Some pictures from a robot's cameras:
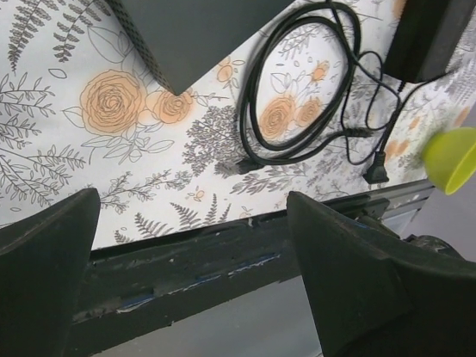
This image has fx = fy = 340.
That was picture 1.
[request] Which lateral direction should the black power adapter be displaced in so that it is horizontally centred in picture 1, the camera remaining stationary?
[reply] left
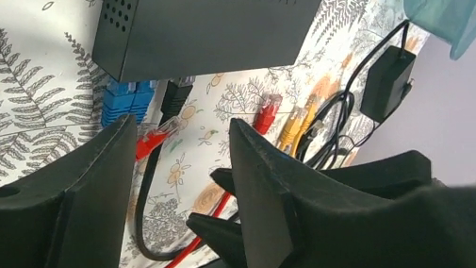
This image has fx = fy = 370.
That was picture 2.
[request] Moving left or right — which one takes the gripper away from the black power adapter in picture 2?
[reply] left
